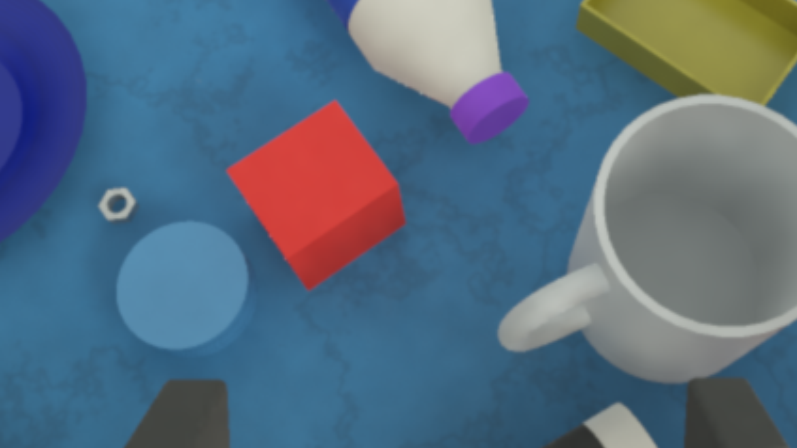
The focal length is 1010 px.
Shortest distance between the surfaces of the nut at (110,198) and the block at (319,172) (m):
0.048
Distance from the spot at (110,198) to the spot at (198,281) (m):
0.060
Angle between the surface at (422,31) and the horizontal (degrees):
34
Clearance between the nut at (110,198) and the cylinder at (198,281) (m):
0.018
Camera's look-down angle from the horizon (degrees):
73
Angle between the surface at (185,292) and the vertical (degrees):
90
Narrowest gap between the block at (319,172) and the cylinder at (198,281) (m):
0.013
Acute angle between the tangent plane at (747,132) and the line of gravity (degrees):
0
